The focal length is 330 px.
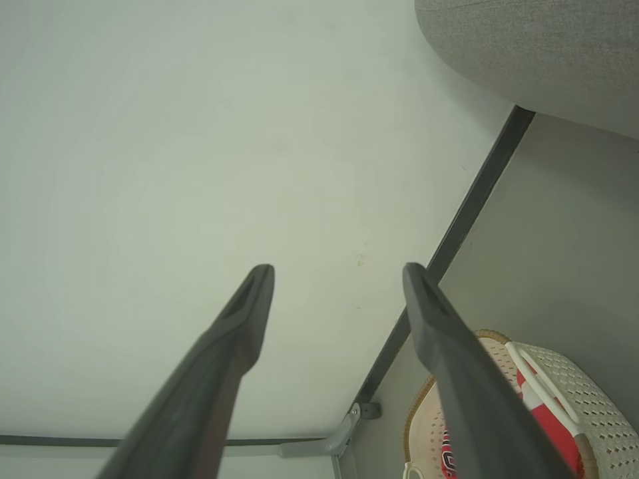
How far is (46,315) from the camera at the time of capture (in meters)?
0.632

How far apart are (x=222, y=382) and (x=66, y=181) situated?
0.587 metres

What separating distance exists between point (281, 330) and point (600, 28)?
2.291 ft

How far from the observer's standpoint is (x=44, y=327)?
0.645 meters

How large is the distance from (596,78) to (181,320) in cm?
72.8

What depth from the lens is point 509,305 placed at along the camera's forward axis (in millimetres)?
531

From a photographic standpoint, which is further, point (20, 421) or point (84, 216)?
point (20, 421)

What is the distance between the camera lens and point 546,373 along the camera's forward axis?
335 mm

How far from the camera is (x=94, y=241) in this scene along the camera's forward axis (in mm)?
578

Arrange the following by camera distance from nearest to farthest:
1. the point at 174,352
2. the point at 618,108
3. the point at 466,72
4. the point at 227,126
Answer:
the point at 618,108, the point at 466,72, the point at 227,126, the point at 174,352

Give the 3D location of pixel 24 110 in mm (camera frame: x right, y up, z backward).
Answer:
(-397, 173, -473)

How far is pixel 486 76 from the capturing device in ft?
1.175

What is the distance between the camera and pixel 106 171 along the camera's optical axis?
0.527 meters

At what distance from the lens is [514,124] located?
562 mm

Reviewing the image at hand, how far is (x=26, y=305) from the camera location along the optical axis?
24.22 inches

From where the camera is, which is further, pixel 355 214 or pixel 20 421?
pixel 20 421

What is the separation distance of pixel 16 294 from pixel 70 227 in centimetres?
18.2

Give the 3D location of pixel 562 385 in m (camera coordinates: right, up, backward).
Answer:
(0.277, -0.166, -0.327)

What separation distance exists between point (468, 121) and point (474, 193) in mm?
139

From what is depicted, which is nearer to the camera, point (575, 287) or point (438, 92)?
point (575, 287)

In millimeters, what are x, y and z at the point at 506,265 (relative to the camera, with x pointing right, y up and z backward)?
(340, -45, -556)

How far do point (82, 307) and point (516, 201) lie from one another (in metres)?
0.826

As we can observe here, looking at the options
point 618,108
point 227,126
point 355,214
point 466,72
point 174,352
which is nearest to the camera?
point 618,108
